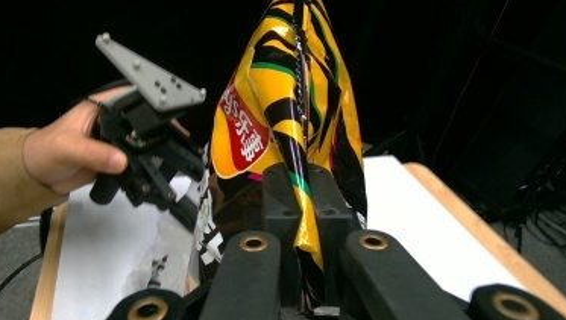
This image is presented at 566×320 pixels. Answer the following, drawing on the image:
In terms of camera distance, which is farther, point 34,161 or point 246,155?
point 34,161

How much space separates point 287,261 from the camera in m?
0.079

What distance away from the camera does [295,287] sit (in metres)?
0.079

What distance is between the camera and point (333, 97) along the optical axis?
0.131 metres

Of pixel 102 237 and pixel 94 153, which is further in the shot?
pixel 102 237

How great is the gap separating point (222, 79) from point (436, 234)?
81.6 cm

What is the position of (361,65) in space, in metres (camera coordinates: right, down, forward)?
(0.300, -0.359, 1.283)

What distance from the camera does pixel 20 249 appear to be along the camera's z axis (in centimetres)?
103.5

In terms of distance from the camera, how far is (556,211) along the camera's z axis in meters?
1.707

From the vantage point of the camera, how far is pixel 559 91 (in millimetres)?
1217

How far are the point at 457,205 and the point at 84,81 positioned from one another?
0.944 meters

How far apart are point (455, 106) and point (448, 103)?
0.104ft

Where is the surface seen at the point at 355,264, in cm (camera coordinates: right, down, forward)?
(1.5, 2.1, 6.7)

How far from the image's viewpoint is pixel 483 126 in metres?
1.391

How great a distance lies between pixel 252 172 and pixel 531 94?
149.3 centimetres

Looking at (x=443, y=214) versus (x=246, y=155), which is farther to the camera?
(x=443, y=214)

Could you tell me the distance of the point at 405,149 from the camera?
152.8 cm
